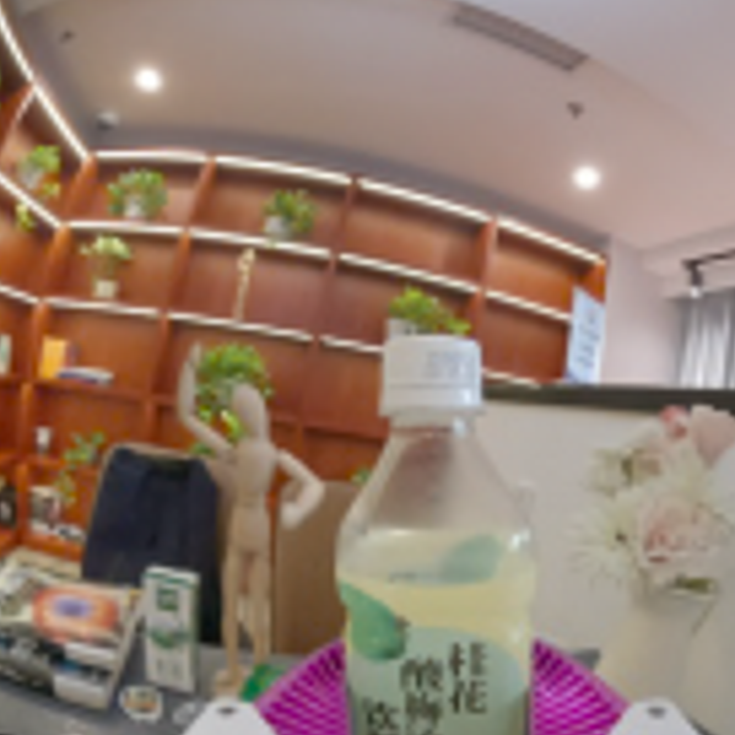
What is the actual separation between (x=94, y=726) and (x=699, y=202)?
284.2 cm

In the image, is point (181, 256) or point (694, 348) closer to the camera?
point (181, 256)

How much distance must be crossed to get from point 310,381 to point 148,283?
1.093m

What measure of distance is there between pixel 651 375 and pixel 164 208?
10.191 feet

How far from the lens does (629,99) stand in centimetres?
144.3

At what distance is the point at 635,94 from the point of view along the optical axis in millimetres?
1396

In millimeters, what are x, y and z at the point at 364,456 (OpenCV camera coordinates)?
(-20, 475, 2520)

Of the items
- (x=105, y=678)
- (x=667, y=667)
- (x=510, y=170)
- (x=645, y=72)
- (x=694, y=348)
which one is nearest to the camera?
(x=667, y=667)

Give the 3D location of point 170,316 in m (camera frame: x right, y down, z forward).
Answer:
(-1.025, -0.295, 2.294)

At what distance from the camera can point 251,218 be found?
8.162ft

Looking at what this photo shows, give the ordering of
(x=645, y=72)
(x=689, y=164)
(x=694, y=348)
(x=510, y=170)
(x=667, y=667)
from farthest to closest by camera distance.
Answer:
(x=694, y=348) > (x=510, y=170) > (x=689, y=164) > (x=645, y=72) > (x=667, y=667)

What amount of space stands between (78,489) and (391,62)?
2575 millimetres

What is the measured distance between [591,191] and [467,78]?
101.9cm

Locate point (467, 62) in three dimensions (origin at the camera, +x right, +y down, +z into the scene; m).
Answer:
(0.332, -1.240, 1.551)

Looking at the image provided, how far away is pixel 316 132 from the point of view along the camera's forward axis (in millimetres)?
2273

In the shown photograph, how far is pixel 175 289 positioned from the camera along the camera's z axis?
2.321 m

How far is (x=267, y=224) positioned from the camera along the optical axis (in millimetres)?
2378

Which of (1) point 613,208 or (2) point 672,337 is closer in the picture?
(1) point 613,208

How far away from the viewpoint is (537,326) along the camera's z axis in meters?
2.726

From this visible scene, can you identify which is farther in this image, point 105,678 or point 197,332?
point 197,332

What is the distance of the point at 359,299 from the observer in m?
2.559

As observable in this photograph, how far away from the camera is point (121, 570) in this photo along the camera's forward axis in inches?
35.10

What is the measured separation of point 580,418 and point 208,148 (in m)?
2.396
